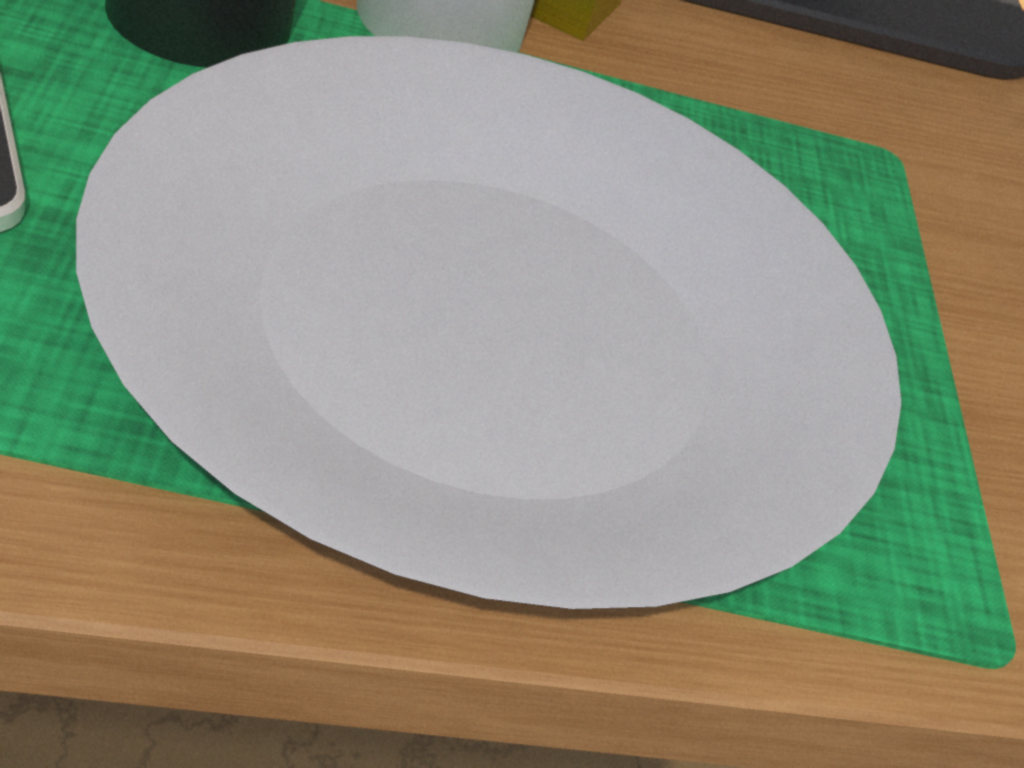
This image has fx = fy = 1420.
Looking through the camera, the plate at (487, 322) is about 15.2 in away.
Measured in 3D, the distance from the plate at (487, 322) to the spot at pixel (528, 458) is 1.9 in.
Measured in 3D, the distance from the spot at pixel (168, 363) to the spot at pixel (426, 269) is 3.7 in.
